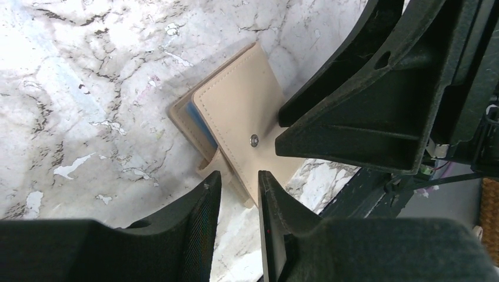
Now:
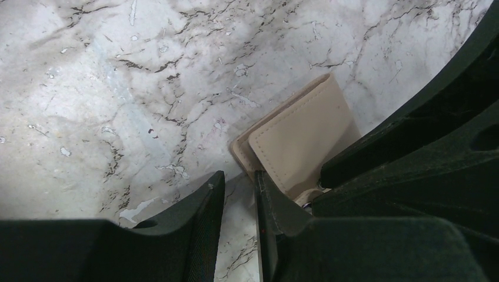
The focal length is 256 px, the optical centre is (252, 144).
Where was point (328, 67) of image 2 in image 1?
[255, 31]
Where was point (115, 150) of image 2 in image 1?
[42, 106]
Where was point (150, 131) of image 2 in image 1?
[80, 86]
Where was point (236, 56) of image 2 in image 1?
[166, 14]
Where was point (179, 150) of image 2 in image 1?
[114, 106]
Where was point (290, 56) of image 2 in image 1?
[219, 19]
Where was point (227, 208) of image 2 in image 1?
[166, 163]
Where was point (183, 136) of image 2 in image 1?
[117, 92]
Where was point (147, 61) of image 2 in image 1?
[71, 13]
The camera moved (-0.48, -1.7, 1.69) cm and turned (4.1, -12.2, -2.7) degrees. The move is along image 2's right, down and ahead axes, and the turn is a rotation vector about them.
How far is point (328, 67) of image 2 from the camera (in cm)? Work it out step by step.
In image 1: (255, 31)
Lens distortion: small
Without the rotation = (255, 31) rotated by (-4.1, 12.2, 2.7) degrees = (315, 51)
Disparity in y = 51 − 67 = -16 px
Pixels from centre = 51 − 144 = -93 px
Depth = (focal length × move down − pixels from centre × move ahead) ÷ disparity = (256 × (-1.7) − (-93) × 1.69) ÷ (-16) = (-435.2 − (-157.17)) ÷ (-16) = -278.03 ÷ (-16) = 17.4 cm
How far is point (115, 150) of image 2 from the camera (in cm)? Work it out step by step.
In image 1: (42, 106)
Lens distortion: small
Without the rotation = (42, 106) rotated by (-4.1, 12.2, 2.7) degrees = (123, 121)
Disparity in y = 121 − 150 = -29 px
Pixels from centre = 121 − 144 = -23 px
Depth = (focal length × move down − pixels from centre × move ahead) ÷ disparity = (256 × (-1.7) − (-23) × 1.69) ÷ (-29) = (-435.2 − (-38.87)) ÷ (-29) = -396.33 ÷ (-29) = 13.7 cm
